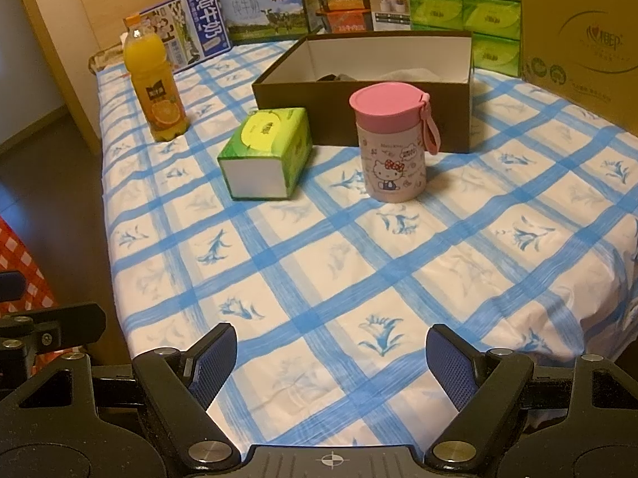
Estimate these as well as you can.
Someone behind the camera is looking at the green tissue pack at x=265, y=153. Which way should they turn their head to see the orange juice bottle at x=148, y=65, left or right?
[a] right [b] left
b
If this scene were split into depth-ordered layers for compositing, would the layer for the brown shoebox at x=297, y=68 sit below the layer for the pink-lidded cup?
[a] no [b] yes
b
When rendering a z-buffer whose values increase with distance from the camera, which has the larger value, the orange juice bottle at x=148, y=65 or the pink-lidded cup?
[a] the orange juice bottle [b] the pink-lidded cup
a
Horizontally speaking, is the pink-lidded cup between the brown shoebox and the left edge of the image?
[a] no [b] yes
a
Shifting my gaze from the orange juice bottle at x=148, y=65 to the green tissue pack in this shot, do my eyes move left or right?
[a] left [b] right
b
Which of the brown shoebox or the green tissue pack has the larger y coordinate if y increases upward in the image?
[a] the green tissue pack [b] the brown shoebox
b
